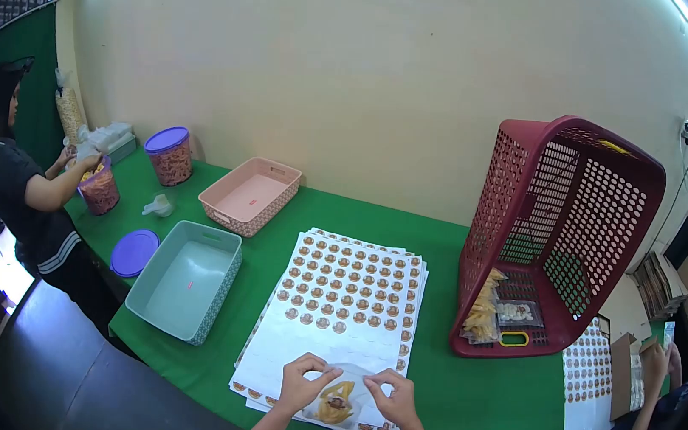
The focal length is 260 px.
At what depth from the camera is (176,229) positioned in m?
0.650

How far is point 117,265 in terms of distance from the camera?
587 mm

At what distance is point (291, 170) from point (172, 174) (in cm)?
51.7

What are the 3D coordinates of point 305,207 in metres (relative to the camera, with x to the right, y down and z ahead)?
(-0.128, -0.023, 0.862)

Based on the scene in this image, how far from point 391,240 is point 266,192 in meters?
0.468

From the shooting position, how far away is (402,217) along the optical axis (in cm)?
82.4

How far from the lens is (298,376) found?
1.073 ft

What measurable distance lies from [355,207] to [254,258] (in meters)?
0.372

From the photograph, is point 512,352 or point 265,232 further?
point 265,232

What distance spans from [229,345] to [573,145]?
1.011m

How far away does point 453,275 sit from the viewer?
689 mm

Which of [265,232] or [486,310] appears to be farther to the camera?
[265,232]

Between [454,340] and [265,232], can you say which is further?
[265,232]

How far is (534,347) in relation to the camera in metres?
0.493

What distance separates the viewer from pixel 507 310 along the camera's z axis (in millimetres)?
569

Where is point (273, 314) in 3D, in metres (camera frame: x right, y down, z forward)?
(-0.167, 0.240, 0.575)

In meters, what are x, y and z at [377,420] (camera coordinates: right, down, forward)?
(0.067, 0.410, 0.394)

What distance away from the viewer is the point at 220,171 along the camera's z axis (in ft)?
3.363

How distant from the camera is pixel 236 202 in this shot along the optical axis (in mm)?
826

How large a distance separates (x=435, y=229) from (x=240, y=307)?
1.971ft

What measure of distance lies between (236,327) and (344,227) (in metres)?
0.442
